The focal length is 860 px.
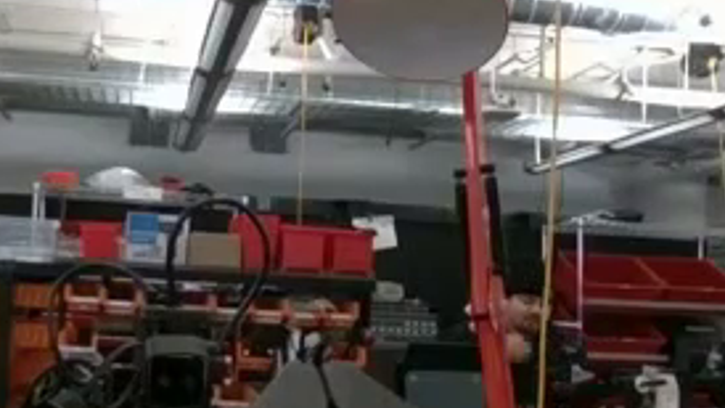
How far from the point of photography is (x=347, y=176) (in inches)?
197.58

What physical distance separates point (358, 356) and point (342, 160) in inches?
110.05

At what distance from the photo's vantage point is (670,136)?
5294 mm

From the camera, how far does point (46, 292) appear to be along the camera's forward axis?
238.0 centimetres

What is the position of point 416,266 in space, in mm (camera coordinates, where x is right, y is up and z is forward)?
(237, -297, 4136)

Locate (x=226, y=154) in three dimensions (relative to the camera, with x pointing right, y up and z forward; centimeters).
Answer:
(-81.0, 28.5, 498.7)

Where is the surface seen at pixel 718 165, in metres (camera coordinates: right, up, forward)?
(2.059, 0.216, 5.441)

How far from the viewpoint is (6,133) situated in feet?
15.77

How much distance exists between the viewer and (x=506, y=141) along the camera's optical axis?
5.15 m

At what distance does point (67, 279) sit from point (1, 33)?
2.65m

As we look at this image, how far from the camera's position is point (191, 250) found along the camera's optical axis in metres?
2.25

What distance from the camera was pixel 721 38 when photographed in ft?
14.37

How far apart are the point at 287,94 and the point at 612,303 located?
2.04m

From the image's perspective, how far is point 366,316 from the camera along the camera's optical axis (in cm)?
233.9

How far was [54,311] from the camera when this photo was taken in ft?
7.36
